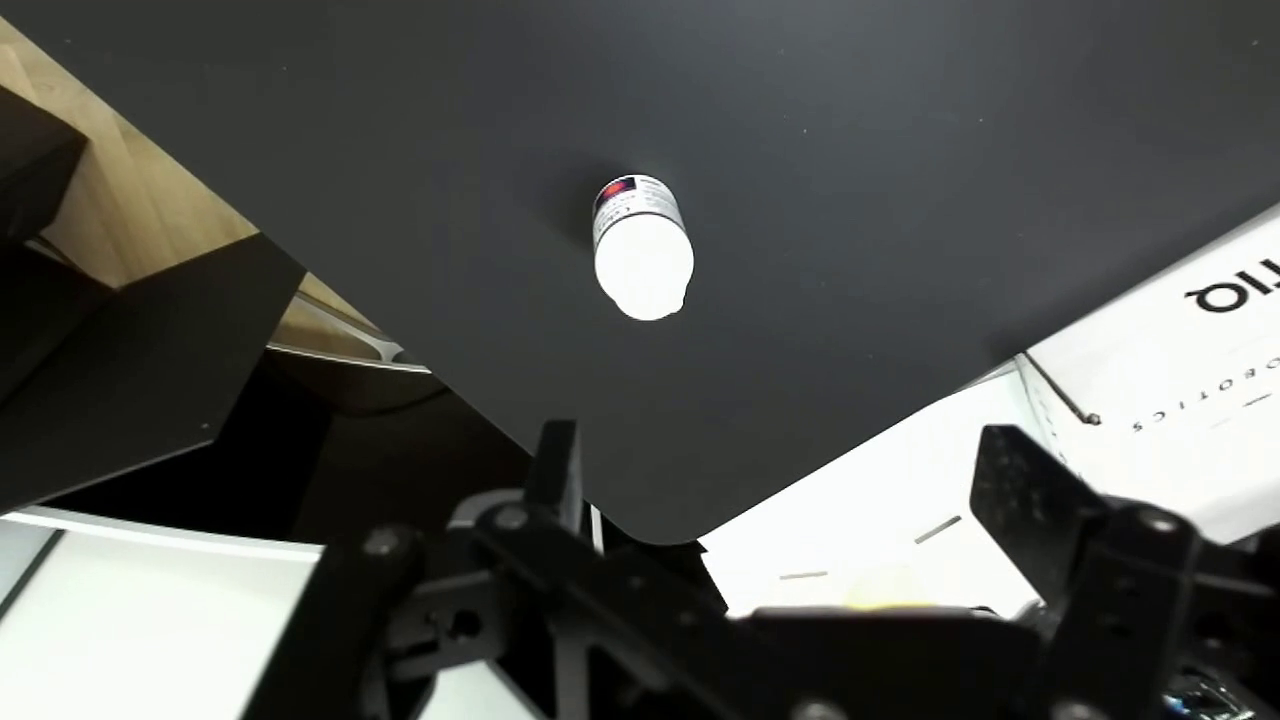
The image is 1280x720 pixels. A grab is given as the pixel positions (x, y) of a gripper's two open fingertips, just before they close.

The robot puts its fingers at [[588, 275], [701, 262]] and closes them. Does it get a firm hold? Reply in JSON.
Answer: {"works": true}

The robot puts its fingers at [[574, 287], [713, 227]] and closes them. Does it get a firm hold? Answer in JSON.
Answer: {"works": true}

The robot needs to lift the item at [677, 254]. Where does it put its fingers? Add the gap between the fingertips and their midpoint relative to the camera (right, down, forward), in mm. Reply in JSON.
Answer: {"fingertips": [[578, 270], [708, 241]], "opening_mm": 75, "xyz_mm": [0, -61, 414]}

